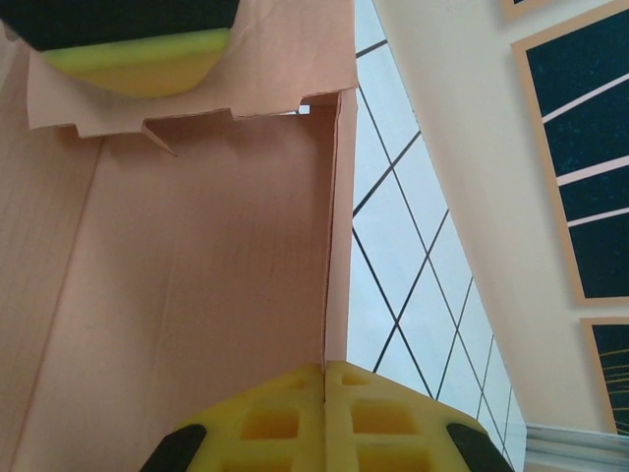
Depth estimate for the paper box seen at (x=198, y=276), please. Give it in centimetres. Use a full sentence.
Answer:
The depth at the paper box seen at (x=198, y=276) is 13.1 centimetres.
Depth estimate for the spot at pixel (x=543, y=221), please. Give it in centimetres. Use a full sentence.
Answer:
The depth at the spot at pixel (x=543, y=221) is 45.2 centimetres.
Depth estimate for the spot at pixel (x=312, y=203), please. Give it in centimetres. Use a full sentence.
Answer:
The depth at the spot at pixel (x=312, y=203) is 13.0 centimetres.
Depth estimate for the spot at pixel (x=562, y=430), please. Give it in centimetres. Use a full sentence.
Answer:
The depth at the spot at pixel (x=562, y=430) is 60.3 centimetres.
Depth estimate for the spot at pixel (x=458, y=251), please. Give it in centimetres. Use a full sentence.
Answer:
The depth at the spot at pixel (x=458, y=251) is 46.8 centimetres.
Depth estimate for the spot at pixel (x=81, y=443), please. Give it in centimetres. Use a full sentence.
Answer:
The depth at the spot at pixel (x=81, y=443) is 12.7 centimetres.
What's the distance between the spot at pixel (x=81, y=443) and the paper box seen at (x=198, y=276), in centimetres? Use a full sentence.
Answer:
The vector from the spot at pixel (x=81, y=443) to the paper box seen at (x=198, y=276) has a length of 6.7 centimetres.
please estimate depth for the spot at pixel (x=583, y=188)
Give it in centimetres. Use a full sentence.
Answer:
The spot at pixel (x=583, y=188) lies at roughly 41.5 centimetres from the camera.
